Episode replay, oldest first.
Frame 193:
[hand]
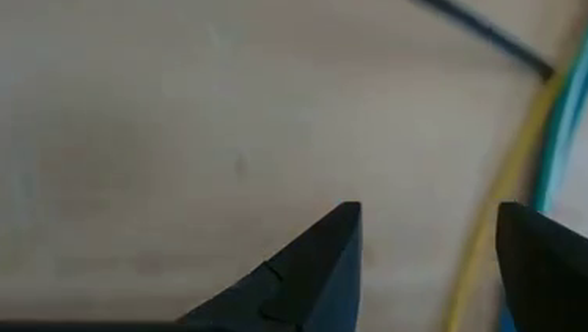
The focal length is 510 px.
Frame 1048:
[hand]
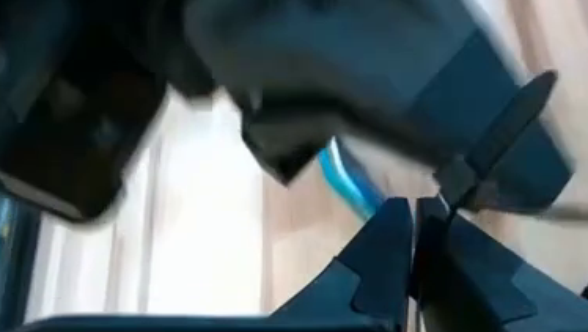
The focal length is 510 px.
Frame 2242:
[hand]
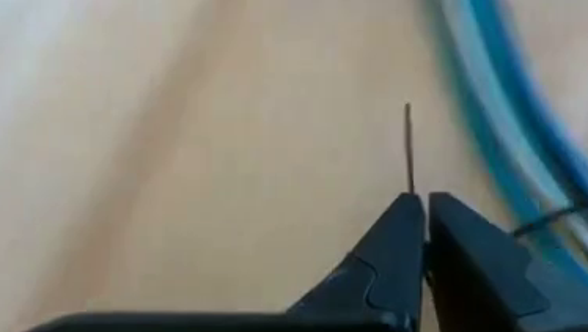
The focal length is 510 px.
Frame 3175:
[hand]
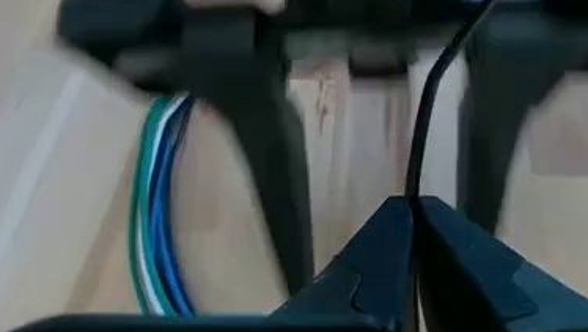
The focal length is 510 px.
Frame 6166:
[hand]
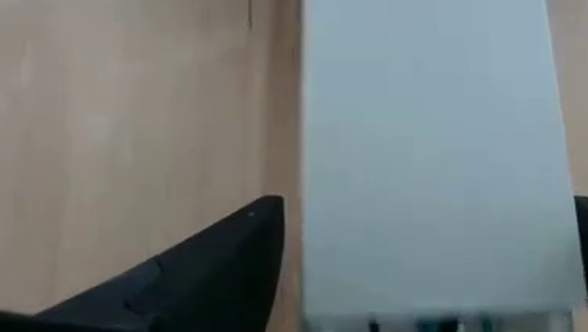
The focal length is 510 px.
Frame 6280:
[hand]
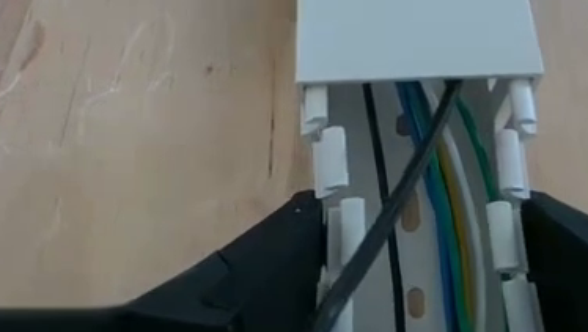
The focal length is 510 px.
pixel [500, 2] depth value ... 10.0 cm
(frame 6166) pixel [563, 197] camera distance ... 8.6 cm
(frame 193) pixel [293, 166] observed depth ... 12.7 cm
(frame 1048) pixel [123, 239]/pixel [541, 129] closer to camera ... pixel [541, 129]
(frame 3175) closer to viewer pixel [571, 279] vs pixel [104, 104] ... pixel [571, 279]
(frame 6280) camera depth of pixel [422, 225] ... 13.4 cm
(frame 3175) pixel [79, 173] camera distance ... 24.6 cm
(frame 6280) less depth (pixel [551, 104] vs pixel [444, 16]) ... pixel [444, 16]
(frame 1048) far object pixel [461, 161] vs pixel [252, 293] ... pixel [252, 293]
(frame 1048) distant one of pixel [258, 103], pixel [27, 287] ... pixel [27, 287]
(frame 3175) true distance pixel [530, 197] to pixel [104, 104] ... 20.7 cm
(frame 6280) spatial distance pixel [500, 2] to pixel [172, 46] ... 10.3 cm
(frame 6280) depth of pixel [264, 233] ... 8.6 cm
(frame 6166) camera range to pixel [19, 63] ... 14.4 cm
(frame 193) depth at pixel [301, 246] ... 8.3 cm
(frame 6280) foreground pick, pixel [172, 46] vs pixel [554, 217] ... pixel [554, 217]
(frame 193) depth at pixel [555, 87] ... 15.8 cm
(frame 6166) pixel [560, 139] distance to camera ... 8.8 cm
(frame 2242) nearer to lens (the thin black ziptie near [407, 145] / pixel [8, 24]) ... the thin black ziptie near [407, 145]
